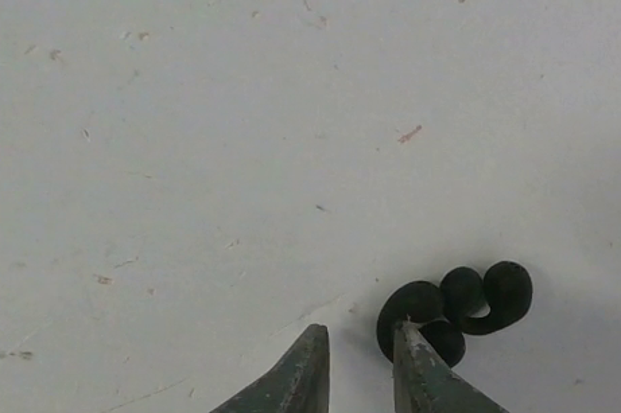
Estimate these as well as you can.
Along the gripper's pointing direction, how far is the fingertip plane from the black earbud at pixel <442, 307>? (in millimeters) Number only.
14
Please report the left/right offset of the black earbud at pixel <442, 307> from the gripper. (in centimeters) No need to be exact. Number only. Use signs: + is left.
-2
